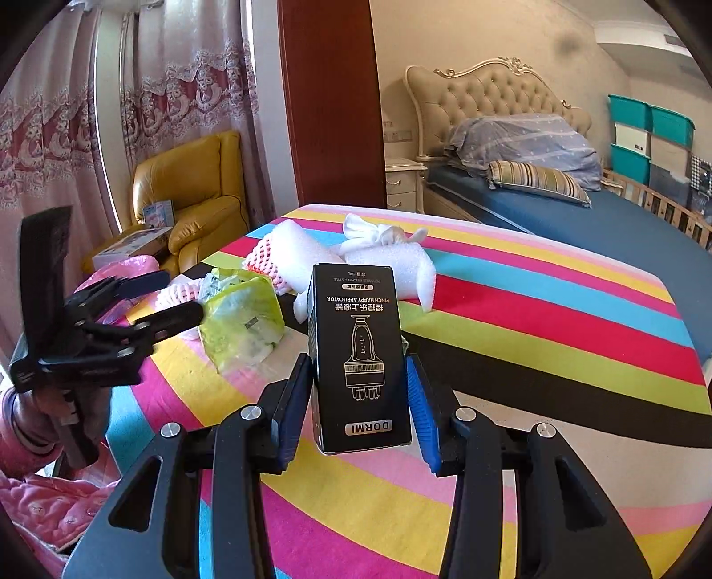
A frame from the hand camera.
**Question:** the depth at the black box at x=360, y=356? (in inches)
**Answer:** About 4.4 in

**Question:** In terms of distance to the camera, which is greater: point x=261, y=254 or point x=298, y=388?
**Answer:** Point x=261, y=254

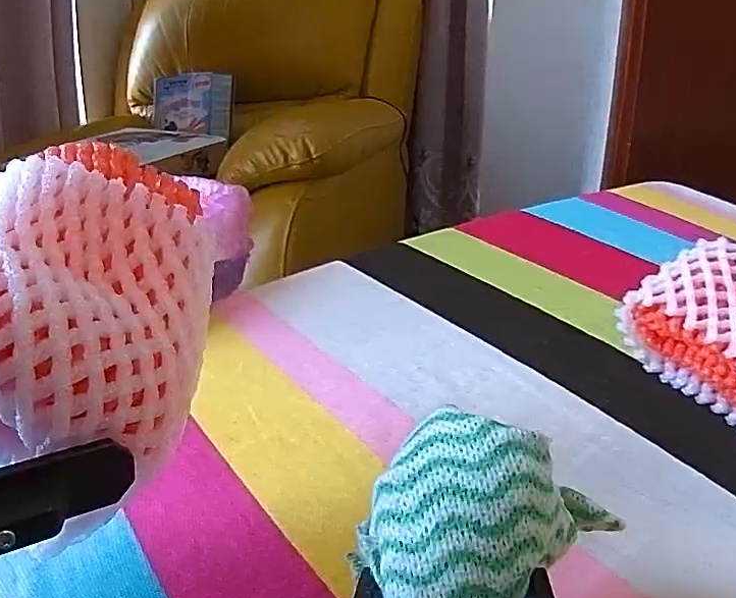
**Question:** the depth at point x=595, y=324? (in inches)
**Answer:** About 11.9 in

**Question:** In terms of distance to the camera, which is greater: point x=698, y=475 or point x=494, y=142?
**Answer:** Point x=494, y=142

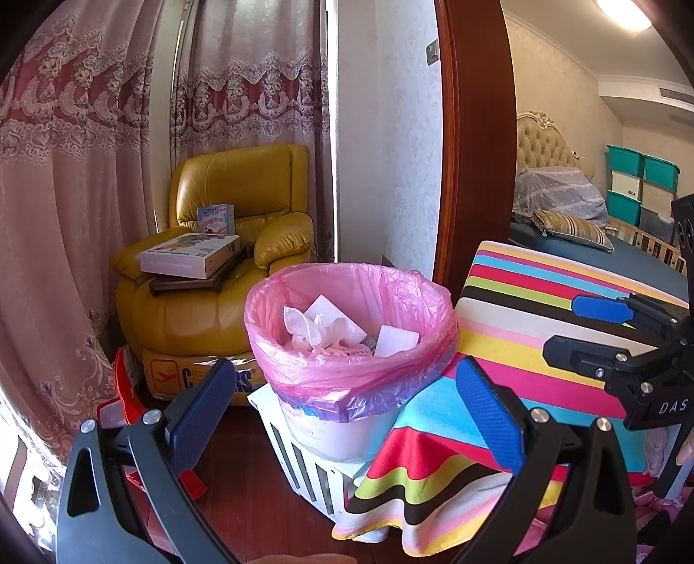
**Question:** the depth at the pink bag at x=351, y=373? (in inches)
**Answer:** About 8.5 in

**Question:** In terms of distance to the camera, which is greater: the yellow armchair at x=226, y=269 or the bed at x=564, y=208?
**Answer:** The bed

